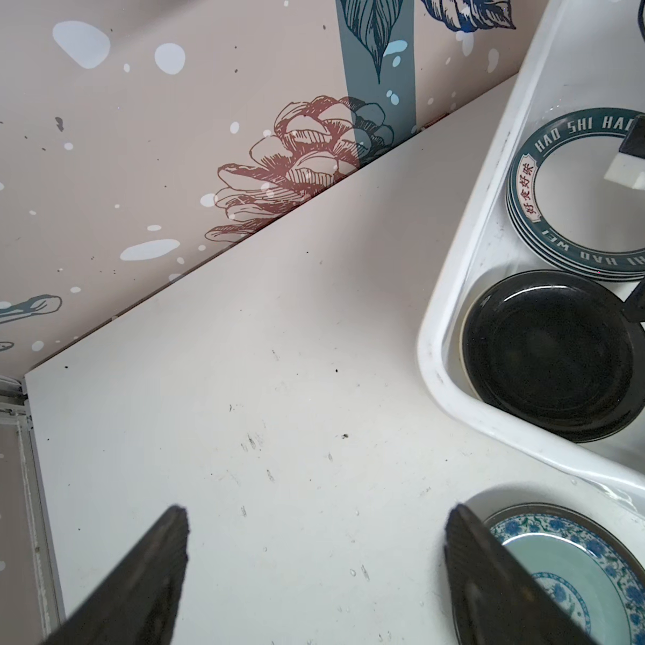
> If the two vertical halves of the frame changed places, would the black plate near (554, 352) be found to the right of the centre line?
no
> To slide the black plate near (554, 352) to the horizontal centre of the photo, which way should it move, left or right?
left
